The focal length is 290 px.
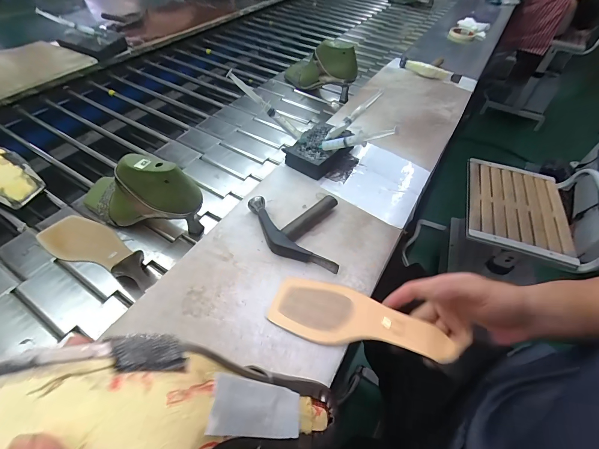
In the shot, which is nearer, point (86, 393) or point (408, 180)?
point (86, 393)

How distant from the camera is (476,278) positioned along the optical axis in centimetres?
34.1

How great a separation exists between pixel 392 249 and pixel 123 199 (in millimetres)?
421

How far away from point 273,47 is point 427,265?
1163 mm

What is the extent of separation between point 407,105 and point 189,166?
530 mm

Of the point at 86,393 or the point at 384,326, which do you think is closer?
the point at 86,393

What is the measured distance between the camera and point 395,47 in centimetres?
112.0

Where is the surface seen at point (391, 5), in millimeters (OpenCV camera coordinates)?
(496, -1183, 1587)

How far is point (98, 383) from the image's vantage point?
147 mm

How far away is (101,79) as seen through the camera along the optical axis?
2.877 ft

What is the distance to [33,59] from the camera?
819 mm

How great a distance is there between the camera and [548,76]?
1.924 meters

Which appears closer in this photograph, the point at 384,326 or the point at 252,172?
the point at 384,326

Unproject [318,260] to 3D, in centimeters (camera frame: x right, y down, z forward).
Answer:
(2.7, 5.0, 40.8)

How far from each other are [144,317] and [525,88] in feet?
8.395

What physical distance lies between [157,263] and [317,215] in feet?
0.882

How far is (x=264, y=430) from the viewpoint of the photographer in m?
0.197

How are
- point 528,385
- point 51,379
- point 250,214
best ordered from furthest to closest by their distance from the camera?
point 250,214 → point 528,385 → point 51,379

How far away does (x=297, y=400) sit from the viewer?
227 millimetres

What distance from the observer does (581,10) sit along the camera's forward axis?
165.7 centimetres

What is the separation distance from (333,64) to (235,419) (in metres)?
0.820

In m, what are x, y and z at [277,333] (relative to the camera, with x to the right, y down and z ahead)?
(-0.027, 0.132, 0.357)

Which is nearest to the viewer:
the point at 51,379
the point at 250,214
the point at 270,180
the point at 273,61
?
the point at 51,379
